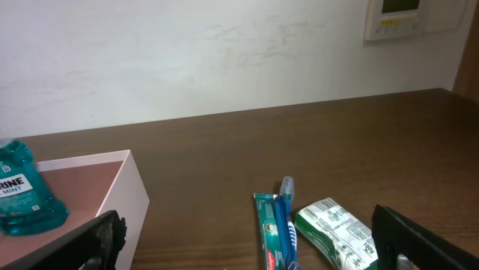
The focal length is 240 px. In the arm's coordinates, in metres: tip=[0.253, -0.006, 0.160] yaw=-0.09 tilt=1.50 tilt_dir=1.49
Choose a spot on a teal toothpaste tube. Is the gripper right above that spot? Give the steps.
Teal toothpaste tube: at (265, 199)
Where the gripper would land: below the image
Error right in the image ~ 0.021 m
Error up in the image ~ 0.181 m
Image right, in the arm's axes = (cos(yaw), sin(yaw)) = (cos(-0.09), sin(-0.09)) = (0.996, -0.090)
Image up, in the arm's axes = (-sin(yaw), cos(yaw)) = (0.090, 0.996)
Move = error right * image right + error up * image up = 0.021 * (0.996, -0.090) + 0.181 * (0.090, 0.996) = (0.037, 0.178) m
Goal = tip + move = (0.253, -0.006) + (0.037, 0.178) = (0.290, 0.172) m
Length of the move = sqrt(0.037**2 + 0.178**2) = 0.182 m
Lined up (within 0.02 m)? 0.182 >= 0.02, so no
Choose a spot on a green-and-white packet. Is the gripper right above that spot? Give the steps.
Green-and-white packet: at (330, 227)
Where the gripper would land: below the image
Error right in the image ~ 0.084 m
Error up in the image ~ 0.111 m
Image right, in the arm's axes = (cos(yaw), sin(yaw)) = (cos(-0.09), sin(-0.09)) = (0.996, -0.090)
Image up, in the arm's axes = (-sin(yaw), cos(yaw)) = (0.090, 0.996)
Move = error right * image right + error up * image up = 0.084 * (0.996, -0.090) + 0.111 * (0.090, 0.996) = (0.094, 0.103) m
Goal = tip + move = (0.253, -0.006) + (0.094, 0.103) = (0.347, 0.097) m
Length of the move = sqrt(0.094**2 + 0.103**2) = 0.139 m
Lined up (within 0.02 m)? 0.139 >= 0.02, so no
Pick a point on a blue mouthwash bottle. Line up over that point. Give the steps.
Blue mouthwash bottle: at (34, 213)
Where the gripper would land: below the image
Error right in the image ~ -0.278 m
Error up in the image ~ 0.156 m
Image right, in the arm's axes = (cos(yaw), sin(yaw)) = (cos(-0.09), sin(-0.09)) = (0.996, -0.090)
Image up, in the arm's axes = (-sin(yaw), cos(yaw)) = (0.090, 0.996)
Move = error right * image right + error up * image up = -0.278 * (0.996, -0.090) + 0.156 * (0.090, 0.996) = (-0.263, 0.180) m
Goal = tip + move = (0.253, -0.006) + (-0.263, 0.180) = (-0.010, 0.174) m
Length of the move = sqrt((-0.263)**2 + 0.180**2) = 0.319 m
Lined up before moving (within 0.02 m)? 0.319 >= 0.02, so no
